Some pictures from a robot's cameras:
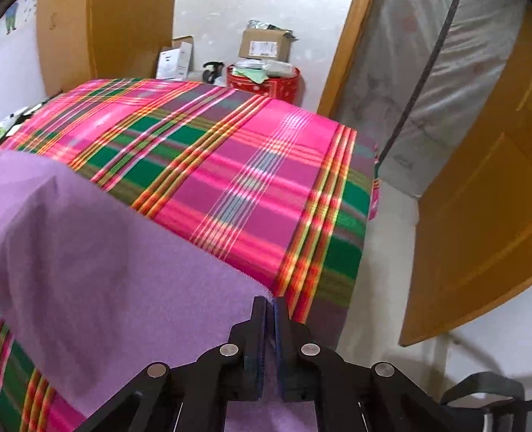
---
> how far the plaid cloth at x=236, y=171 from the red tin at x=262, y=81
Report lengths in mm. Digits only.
777
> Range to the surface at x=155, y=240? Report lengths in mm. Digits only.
143
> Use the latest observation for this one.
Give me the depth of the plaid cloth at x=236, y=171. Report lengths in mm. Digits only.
230
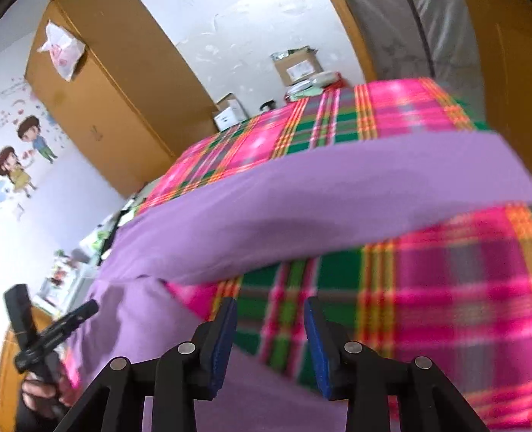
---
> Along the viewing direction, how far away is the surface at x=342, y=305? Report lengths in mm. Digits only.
161
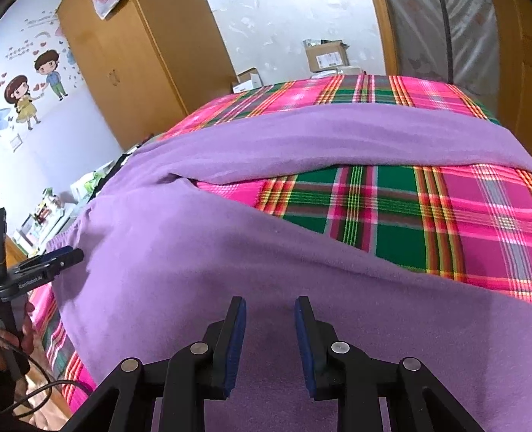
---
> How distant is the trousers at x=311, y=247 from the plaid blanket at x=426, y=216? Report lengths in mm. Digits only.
96
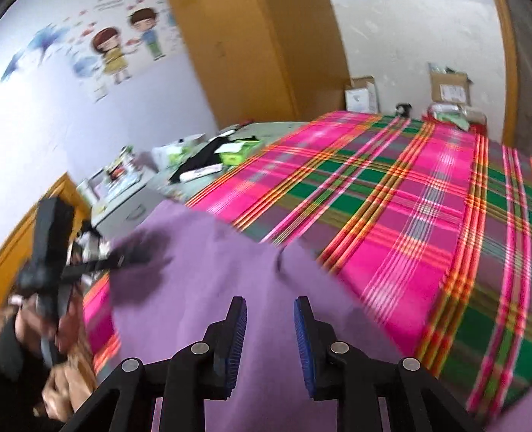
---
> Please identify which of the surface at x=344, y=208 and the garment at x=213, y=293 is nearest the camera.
garment at x=213, y=293
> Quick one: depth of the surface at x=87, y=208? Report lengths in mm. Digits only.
1068
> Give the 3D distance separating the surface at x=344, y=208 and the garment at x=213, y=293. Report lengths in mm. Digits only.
187
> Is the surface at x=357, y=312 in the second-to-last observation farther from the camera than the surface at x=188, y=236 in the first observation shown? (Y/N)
N.
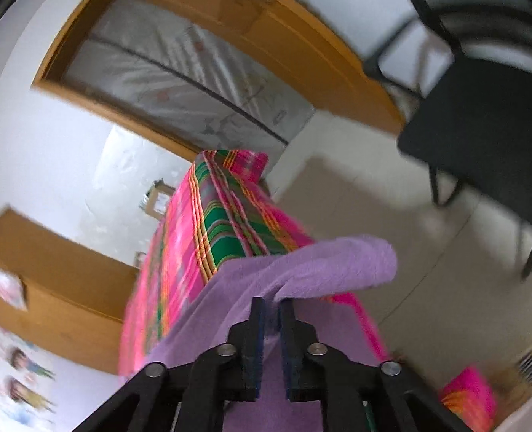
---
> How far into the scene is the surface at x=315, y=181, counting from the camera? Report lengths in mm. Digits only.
1396
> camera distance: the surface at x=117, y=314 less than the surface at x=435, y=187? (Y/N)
N.
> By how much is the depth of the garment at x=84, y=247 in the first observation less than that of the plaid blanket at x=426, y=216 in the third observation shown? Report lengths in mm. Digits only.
27
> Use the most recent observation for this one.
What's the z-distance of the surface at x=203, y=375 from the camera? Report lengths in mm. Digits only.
60
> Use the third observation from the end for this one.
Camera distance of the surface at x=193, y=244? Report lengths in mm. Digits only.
191
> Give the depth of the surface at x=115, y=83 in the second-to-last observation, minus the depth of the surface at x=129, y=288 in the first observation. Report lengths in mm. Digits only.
969
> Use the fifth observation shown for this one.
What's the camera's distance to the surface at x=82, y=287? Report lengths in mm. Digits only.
1139
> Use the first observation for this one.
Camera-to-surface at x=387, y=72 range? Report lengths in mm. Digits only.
1001
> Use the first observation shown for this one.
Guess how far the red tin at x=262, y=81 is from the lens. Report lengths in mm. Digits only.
830
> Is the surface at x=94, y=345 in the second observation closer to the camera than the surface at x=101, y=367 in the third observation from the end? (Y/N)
N.
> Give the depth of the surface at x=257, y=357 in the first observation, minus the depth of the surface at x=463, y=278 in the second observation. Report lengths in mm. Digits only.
-56
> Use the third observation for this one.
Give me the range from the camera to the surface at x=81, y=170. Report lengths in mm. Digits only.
1243
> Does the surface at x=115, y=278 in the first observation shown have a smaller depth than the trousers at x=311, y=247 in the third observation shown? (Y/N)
Y.
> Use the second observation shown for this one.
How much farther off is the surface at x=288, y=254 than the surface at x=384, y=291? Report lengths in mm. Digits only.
62
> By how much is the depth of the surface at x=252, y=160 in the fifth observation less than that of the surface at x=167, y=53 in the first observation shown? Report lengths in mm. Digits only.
222
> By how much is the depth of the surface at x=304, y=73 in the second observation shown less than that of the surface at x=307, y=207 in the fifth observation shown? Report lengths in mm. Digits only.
346
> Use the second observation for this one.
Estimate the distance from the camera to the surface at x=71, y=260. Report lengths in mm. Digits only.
1067
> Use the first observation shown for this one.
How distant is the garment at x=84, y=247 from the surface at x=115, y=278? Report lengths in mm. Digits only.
39
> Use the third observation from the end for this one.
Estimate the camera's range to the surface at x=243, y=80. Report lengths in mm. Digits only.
1369
